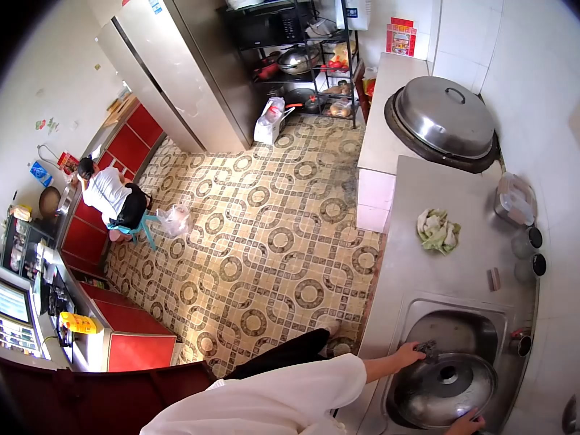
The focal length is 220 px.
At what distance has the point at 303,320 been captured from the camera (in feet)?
4.294

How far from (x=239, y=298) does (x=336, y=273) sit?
2.261 ft

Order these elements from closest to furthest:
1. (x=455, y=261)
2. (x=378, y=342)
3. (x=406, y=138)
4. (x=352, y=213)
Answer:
(x=378, y=342) < (x=455, y=261) < (x=406, y=138) < (x=352, y=213)

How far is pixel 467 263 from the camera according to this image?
0.533m

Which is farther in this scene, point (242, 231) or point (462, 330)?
point (242, 231)

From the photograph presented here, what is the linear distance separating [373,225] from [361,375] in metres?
1.129

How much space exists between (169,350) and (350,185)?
6.143 ft

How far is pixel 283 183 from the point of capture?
5.934 ft

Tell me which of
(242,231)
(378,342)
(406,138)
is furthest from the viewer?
(242,231)

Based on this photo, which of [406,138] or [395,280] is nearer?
[395,280]

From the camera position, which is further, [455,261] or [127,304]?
[127,304]

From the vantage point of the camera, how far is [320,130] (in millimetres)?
1987

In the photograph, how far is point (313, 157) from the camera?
187.3 cm

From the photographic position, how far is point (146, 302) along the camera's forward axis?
1631 millimetres

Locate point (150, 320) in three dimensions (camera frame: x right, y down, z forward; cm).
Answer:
(-125.8, 86.7, 153.5)

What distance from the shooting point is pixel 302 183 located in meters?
1.765

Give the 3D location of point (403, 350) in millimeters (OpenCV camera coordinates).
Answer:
(280, 334, 435)

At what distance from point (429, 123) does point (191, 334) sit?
6.642 ft

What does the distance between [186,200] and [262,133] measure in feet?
3.129

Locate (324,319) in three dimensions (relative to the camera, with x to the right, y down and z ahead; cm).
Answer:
(20.2, 62.9, 126.3)

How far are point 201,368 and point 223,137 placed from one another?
75.73 inches

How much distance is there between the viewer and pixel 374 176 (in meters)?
0.939

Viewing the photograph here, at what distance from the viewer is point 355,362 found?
319mm
